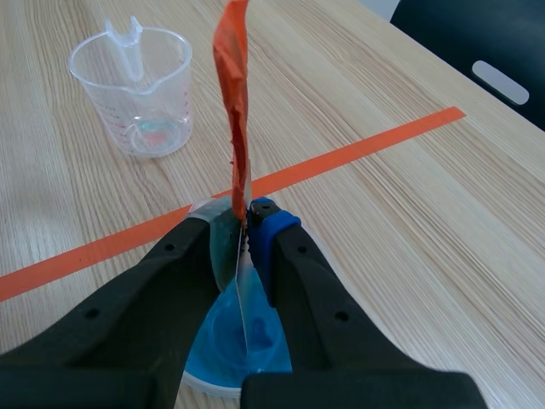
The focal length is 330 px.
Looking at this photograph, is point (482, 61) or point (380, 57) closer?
point (380, 57)

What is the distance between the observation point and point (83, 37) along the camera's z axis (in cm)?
42.7

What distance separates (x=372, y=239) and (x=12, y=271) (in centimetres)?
27.9

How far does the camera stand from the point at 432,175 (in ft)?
1.068

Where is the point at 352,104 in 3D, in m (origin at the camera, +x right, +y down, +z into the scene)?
(0.085, -0.112, 0.380)

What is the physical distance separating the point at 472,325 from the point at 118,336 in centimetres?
25.7

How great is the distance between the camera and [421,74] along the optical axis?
42.4cm

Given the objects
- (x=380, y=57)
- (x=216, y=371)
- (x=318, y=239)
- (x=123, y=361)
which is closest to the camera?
(x=123, y=361)

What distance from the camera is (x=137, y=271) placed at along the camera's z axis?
77mm

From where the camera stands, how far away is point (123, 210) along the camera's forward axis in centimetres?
28.0

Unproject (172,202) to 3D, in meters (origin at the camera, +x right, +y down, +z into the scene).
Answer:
(-0.091, 0.000, 0.288)

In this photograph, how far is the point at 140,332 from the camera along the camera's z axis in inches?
2.76

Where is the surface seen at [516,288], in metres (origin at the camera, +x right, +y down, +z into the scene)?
(0.190, 0.068, 0.261)

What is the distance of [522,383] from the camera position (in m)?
0.221

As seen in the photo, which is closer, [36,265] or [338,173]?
[36,265]

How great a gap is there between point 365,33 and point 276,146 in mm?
267

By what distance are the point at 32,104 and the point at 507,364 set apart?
486 mm

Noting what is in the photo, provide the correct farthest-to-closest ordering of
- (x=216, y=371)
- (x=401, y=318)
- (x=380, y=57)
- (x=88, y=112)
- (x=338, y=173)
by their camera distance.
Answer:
(x=380, y=57) → (x=88, y=112) → (x=338, y=173) → (x=401, y=318) → (x=216, y=371)

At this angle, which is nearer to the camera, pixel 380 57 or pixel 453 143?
pixel 453 143

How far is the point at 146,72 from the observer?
31.5cm

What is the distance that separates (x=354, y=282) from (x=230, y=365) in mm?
110

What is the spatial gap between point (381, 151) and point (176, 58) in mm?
216

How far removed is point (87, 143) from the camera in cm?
32.1
